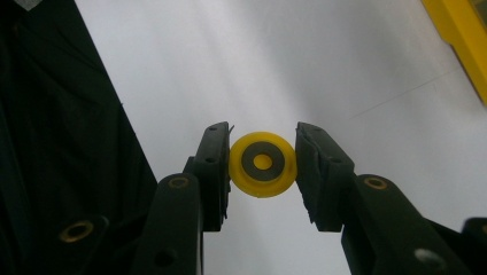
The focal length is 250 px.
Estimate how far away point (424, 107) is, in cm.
22.6
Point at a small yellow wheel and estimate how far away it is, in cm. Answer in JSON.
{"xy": [262, 169], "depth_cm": 8.8}
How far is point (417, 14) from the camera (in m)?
0.22
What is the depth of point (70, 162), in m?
0.32
